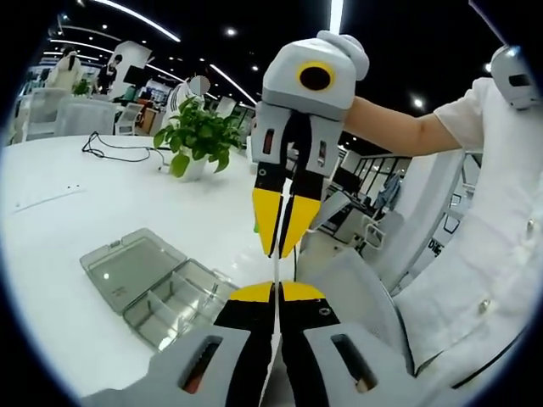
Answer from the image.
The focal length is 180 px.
pixel (211, 190) distance from lens: 66.1cm
estimated depth of pixel (183, 264): 23.9cm
range pixel (227, 219) to pixel (165, 259): 28.5cm
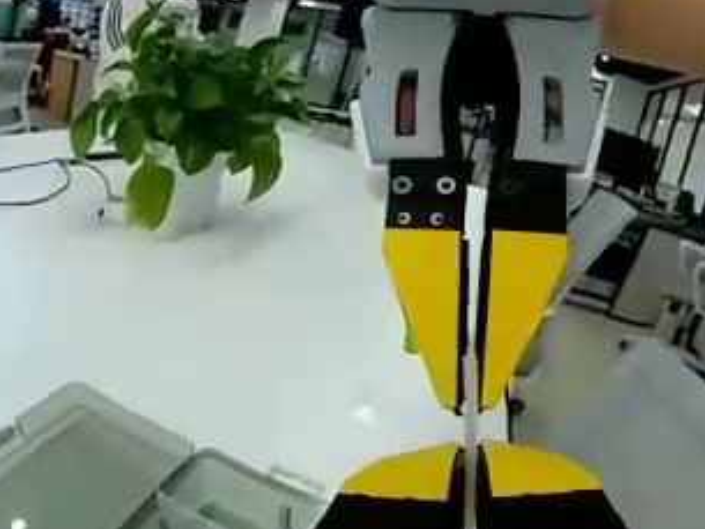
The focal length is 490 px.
pixel (461, 188) distance from lens: 12.6cm
estimated depth of pixel (315, 172): 129.1cm
range pixel (646, 426) to pixel (315, 172): 112.6cm
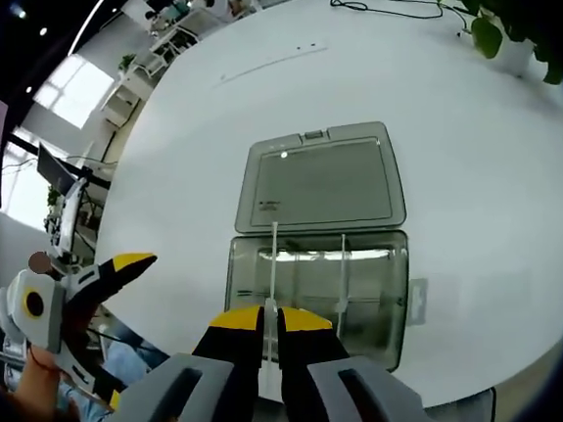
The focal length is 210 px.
pixel (162, 172) distance from lens: 37.8cm
estimated depth of pixel (336, 50): 29.6cm
range pixel (355, 168) to pixel (193, 283): 24.9cm
